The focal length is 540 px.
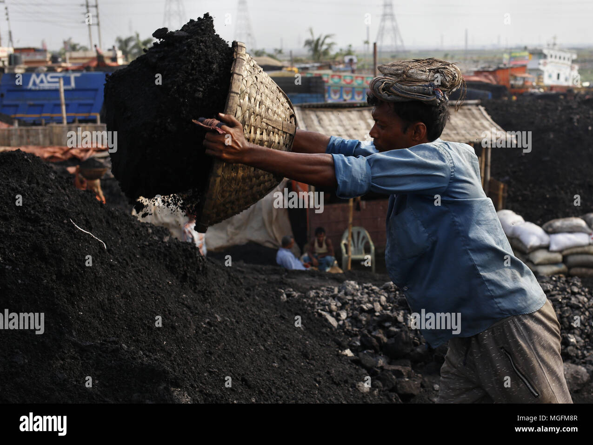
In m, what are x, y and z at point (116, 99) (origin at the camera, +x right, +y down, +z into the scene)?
(-0.74, -0.51, 2.24)

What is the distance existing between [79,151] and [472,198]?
11035 millimetres

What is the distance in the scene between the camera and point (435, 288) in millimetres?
1937

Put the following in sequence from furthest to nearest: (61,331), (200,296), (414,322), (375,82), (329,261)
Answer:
(329,261) → (414,322) → (200,296) → (61,331) → (375,82)

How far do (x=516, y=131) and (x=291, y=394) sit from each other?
1497 centimetres

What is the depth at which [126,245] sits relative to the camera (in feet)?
11.5

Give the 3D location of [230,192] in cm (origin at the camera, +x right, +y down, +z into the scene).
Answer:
(-24, -11, 199)

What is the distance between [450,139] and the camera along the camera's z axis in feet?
30.2

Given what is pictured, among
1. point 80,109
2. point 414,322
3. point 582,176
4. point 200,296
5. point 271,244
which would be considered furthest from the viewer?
point 80,109

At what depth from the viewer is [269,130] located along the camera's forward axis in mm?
2043

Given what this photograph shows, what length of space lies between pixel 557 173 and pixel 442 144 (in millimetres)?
13509

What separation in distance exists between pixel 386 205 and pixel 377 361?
5845 mm

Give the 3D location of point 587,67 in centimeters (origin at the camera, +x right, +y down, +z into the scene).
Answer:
(4083, -2175, 7615)

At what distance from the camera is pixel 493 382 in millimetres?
1979

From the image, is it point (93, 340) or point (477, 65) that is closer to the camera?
point (93, 340)

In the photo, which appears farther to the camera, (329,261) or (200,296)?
(329,261)

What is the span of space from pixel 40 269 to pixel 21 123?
54.1ft

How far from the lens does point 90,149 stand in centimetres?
1174

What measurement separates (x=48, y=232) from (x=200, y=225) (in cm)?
130

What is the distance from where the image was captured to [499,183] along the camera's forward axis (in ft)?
36.2

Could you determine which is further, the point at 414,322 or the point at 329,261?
the point at 329,261

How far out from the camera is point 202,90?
2064 millimetres

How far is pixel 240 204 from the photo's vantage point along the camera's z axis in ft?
7.00
